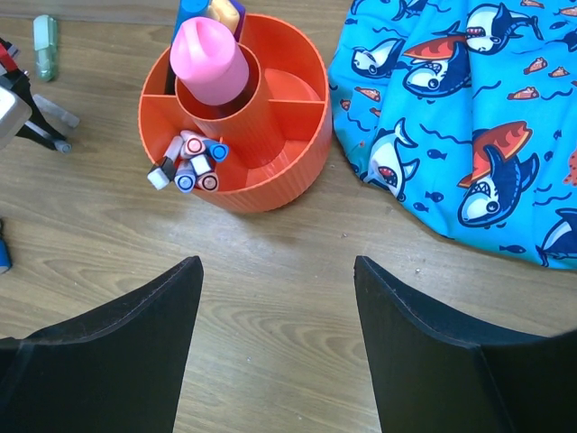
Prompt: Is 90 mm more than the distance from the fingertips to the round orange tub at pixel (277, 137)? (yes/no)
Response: No.

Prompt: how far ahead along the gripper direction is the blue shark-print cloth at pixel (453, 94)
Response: 192 mm.

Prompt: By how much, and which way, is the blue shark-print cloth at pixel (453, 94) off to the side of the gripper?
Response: Right by 146 mm.

